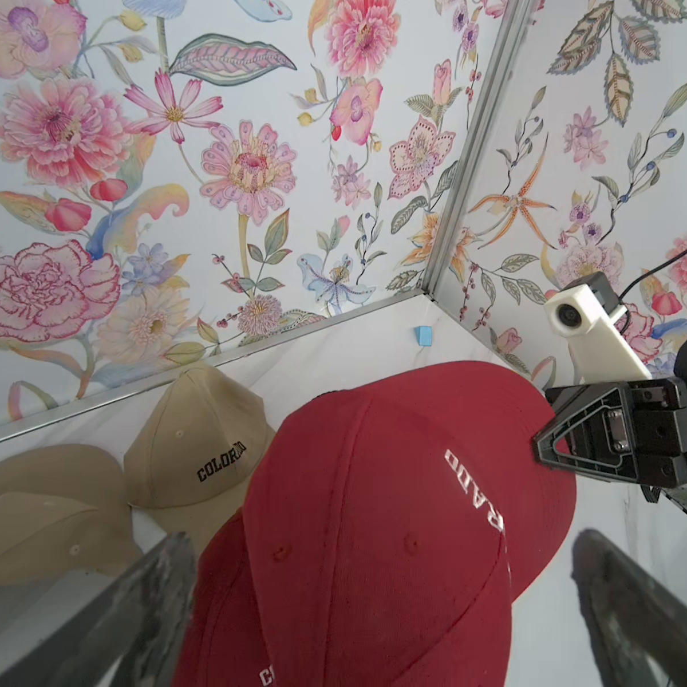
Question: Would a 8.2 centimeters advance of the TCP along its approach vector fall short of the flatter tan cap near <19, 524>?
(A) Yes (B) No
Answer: (A) Yes

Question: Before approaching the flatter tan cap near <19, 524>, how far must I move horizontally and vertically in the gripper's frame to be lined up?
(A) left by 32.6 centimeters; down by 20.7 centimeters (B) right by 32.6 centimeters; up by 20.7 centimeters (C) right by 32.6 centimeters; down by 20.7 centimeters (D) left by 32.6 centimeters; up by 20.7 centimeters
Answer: (A) left by 32.6 centimeters; down by 20.7 centimeters

